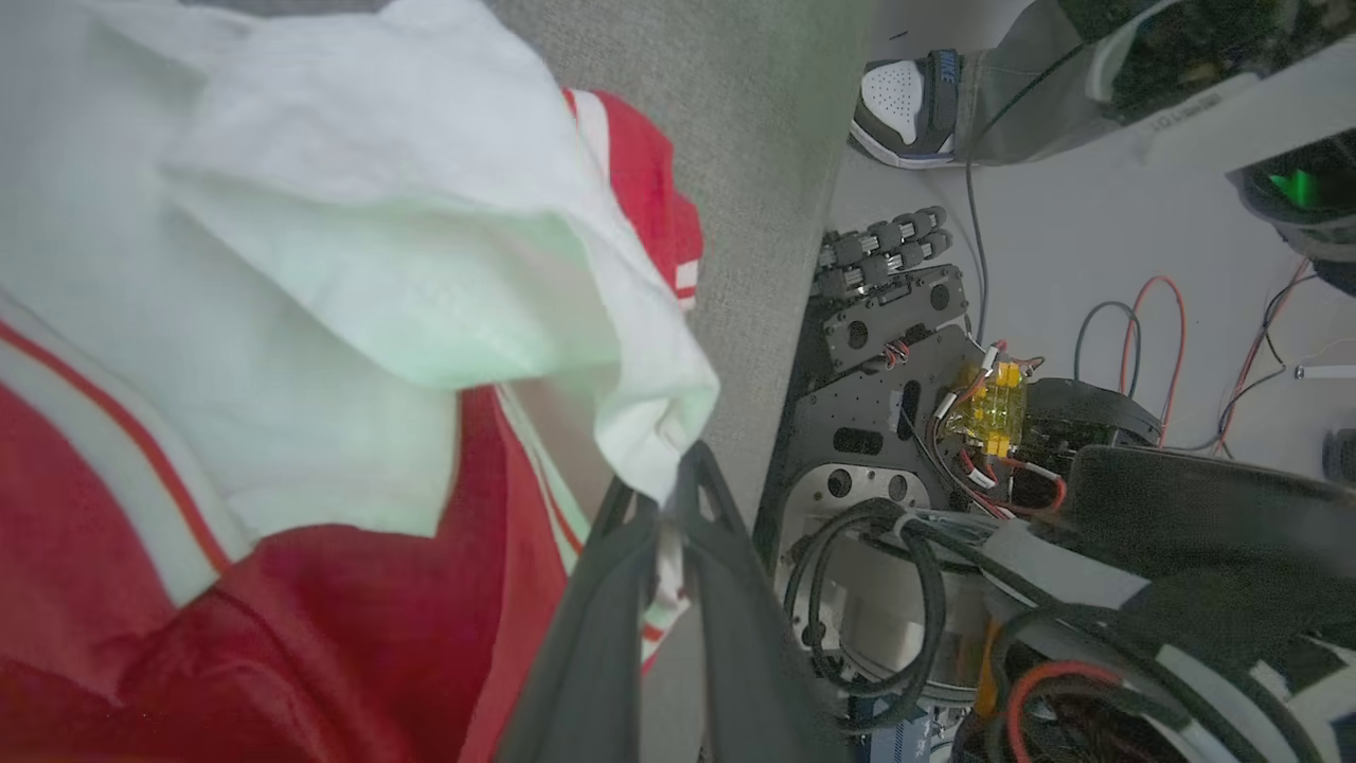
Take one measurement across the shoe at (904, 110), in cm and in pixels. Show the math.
Real span: about 12.4 cm
Edges: (901, 168), (907, 60)
Span in pixels = sqrt((907 - 901)^2 + (168 - 60)^2) = 108 px
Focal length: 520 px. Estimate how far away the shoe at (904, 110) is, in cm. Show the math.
Depth = focal length * real span / span in pixels = 520 * 12.4 / 108 = 59.7 cm
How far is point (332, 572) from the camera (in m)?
0.126
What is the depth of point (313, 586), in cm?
12.4
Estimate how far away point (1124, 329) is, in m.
0.860
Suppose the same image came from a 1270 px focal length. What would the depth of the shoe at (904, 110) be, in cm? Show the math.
Depth = focal length * real span / span in pixels = 1270 * 12.4 / 108 = 145.8 cm
